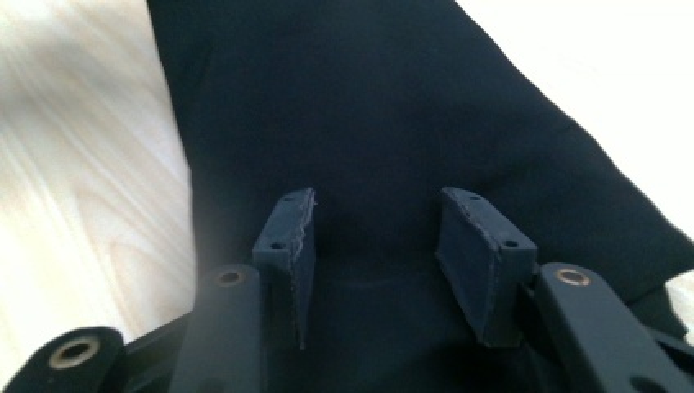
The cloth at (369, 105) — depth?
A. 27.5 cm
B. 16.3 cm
B.
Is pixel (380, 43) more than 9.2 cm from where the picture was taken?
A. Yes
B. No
A.
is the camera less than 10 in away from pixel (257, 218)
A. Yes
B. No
A.
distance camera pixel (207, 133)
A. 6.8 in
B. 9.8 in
A.
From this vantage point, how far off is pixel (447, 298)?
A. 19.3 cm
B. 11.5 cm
B.
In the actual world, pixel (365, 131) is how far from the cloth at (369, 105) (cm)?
1.4 cm.
